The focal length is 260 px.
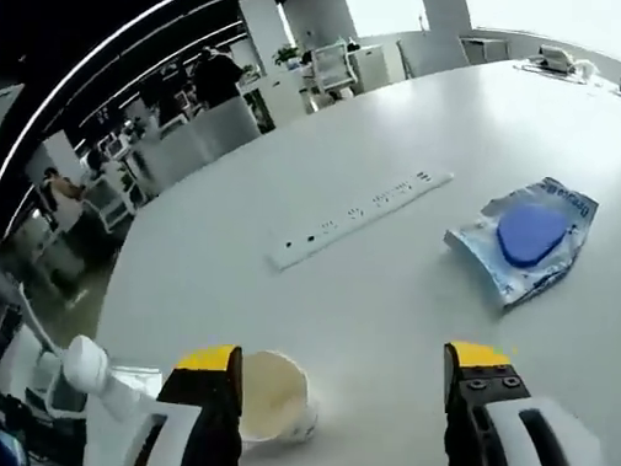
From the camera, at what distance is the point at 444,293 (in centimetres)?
23.1

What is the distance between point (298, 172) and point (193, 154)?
54.9cm

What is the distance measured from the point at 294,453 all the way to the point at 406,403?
0.108m

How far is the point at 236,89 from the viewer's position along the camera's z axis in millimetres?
2269

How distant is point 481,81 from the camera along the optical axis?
665mm

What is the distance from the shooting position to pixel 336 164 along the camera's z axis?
1.621 feet

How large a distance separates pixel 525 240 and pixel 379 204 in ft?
0.682

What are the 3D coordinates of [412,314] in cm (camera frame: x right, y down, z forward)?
(9.7, 7.9, 23.0)

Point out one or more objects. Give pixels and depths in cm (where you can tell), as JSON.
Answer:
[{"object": "clear packet", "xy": [526, 237]}, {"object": "long white power strip", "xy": [360, 205], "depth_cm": 37.6}, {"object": "white table", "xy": [373, 298], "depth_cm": 26.0}, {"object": "cream paper cup", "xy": [268, 396]}, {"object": "white cap", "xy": [84, 365]}]

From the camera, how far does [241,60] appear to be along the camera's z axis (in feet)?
14.964

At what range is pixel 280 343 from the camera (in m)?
0.257

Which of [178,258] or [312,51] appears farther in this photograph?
[312,51]

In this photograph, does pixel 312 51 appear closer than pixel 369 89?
Yes

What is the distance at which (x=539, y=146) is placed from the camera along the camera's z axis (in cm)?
32.7

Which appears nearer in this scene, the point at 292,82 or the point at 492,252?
the point at 492,252

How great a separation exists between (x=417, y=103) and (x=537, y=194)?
48.6cm

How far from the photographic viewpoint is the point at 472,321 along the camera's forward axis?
19.7cm

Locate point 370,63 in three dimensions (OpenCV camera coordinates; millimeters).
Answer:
(673, -2085, 2631)
